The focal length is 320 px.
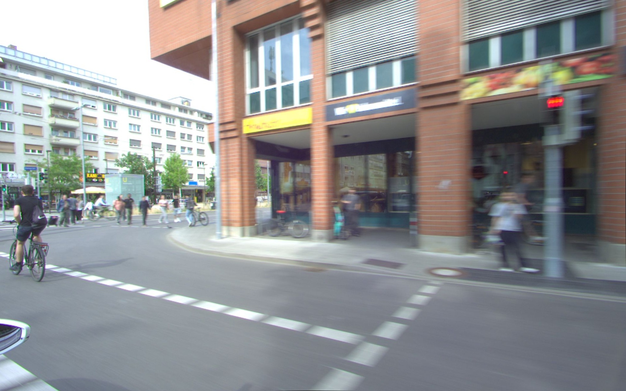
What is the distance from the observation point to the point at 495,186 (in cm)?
1129

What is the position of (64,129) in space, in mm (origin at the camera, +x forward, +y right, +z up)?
(50458, -39309, 10905)

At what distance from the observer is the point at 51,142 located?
49.1 meters

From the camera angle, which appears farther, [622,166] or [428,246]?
[428,246]

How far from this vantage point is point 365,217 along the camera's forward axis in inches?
544

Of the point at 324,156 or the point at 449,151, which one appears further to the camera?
the point at 324,156

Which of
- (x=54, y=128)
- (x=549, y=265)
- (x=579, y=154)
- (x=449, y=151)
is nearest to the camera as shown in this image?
(x=549, y=265)

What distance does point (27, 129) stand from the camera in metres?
46.8

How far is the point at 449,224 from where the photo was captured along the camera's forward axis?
322 inches

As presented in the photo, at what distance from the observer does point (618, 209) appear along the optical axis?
6614mm

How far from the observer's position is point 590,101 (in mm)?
5695

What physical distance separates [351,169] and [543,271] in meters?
8.64

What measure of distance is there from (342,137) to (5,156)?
179 ft

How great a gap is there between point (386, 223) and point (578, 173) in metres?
6.50

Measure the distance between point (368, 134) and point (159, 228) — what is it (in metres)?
11.8

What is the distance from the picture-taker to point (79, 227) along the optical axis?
57.4 feet

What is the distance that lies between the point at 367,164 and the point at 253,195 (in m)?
4.99

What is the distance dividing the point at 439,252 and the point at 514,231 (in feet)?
6.64

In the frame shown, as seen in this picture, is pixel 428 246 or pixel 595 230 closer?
pixel 428 246

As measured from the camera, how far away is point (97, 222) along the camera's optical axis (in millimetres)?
20797

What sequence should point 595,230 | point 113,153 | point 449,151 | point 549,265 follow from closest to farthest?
point 549,265 → point 449,151 → point 595,230 → point 113,153

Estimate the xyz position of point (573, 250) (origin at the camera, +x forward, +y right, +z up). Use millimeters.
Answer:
(8211, 6686, -1198)

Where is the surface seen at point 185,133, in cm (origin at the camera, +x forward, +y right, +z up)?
(6972, -2782, 1418)
